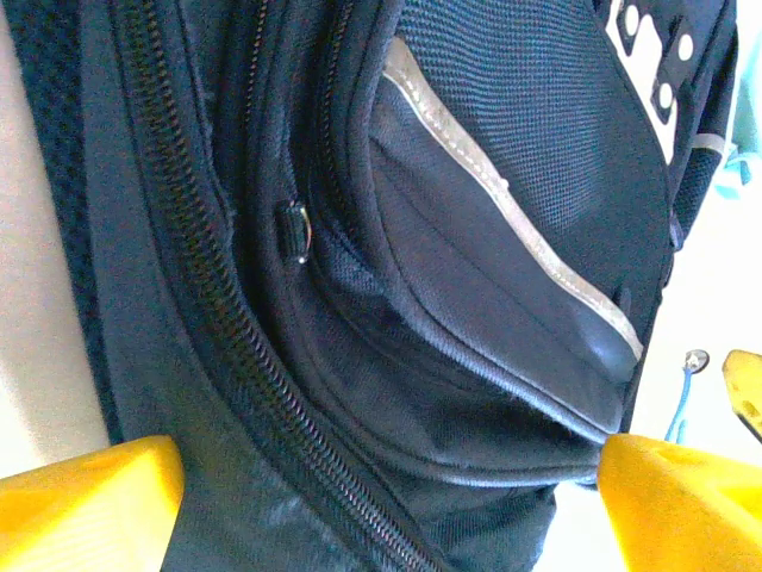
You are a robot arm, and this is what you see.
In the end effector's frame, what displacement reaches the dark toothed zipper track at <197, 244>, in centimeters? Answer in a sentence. From the current fingertip position, the dark toothed zipper track at <197, 244> is reached by moving 3.7 cm to the left, 3.9 cm up and 1.5 cm forward.
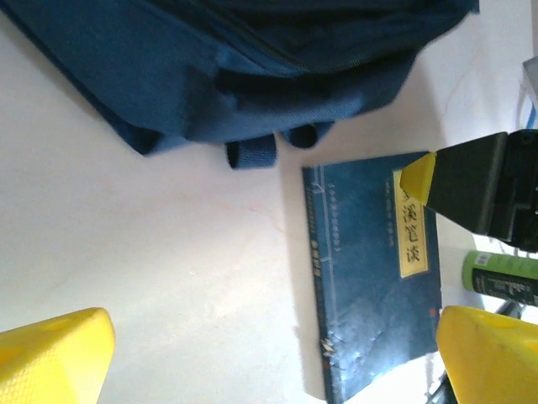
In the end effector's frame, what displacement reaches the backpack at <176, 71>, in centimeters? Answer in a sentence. From the current fingertip position, the backpack is reached by moving 3.7 cm to the left, 6.1 cm up and 6.2 cm forward.
